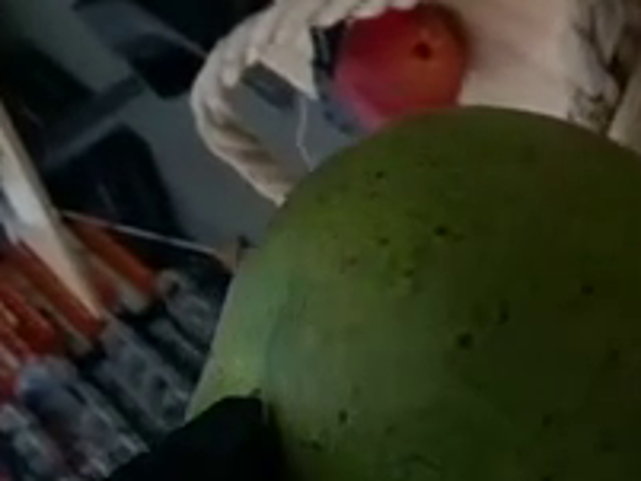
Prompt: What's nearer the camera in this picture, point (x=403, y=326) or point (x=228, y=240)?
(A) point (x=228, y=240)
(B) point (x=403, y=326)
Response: B

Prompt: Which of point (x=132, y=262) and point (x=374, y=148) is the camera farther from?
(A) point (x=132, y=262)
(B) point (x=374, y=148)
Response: A

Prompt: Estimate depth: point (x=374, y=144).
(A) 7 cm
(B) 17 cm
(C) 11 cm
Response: C

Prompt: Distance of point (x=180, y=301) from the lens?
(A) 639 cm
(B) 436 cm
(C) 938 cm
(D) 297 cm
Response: B

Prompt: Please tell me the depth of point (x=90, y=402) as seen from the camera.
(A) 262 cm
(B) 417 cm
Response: B

